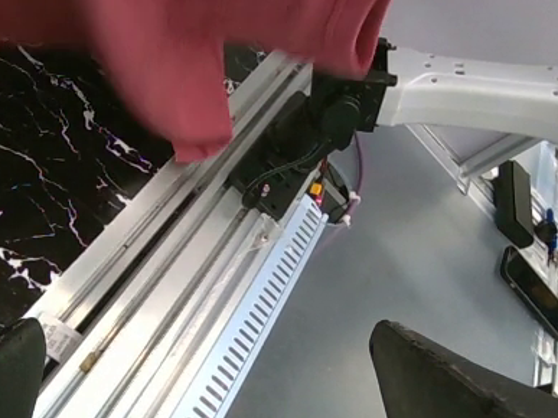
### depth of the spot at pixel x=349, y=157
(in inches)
28.6 in

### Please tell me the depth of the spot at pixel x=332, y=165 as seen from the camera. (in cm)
69.6 cm

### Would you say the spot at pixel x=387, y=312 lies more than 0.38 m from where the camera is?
Yes

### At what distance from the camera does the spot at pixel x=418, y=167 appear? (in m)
0.829 m

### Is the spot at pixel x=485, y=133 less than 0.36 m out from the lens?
No

